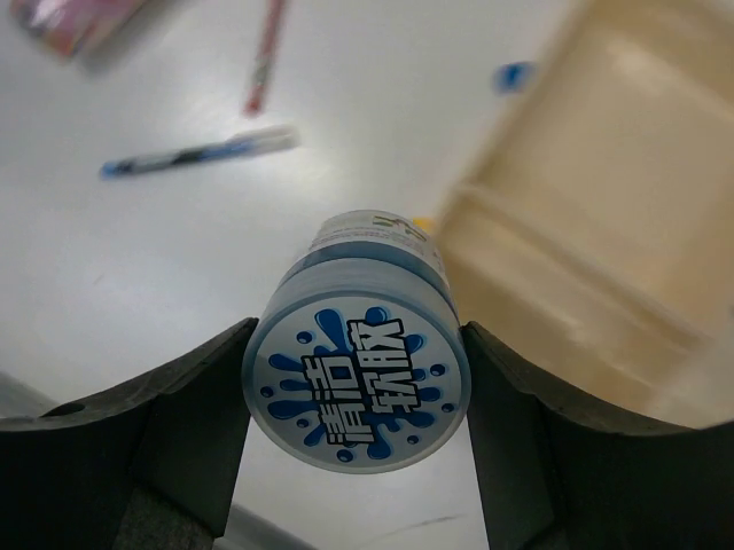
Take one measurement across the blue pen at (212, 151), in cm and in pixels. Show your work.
Physical size ~ 14.6 cm
Edges: (101, 174), (295, 135)
Size in pixels = sqrt((295 - 101)**2 + (174 - 135)**2) = 198 px
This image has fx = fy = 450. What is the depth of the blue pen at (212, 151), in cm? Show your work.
Depth = focal length * physical size / size in pixels = 450 * 14.6 / 198 = 33.2 cm
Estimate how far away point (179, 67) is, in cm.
31.5
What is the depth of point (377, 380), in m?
0.11
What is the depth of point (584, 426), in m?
0.06
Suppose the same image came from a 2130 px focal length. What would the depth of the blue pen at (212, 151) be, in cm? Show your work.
Depth = focal length * physical size / size in pixels = 2130 * 14.6 / 198 = 157.1 cm
